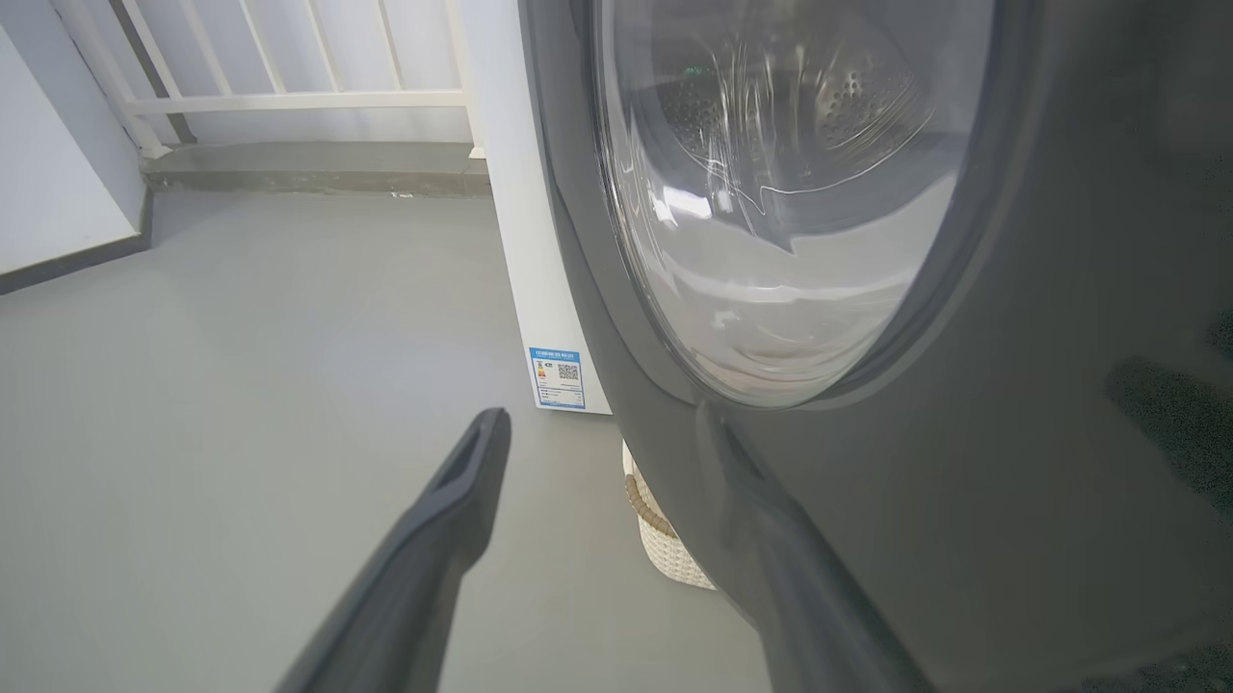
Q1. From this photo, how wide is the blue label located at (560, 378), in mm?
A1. Probably around 68 millimetres.

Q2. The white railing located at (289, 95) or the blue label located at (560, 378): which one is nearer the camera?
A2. Closer: the blue label

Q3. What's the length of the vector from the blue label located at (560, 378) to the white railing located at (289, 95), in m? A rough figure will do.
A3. It's about 1.24 metres.

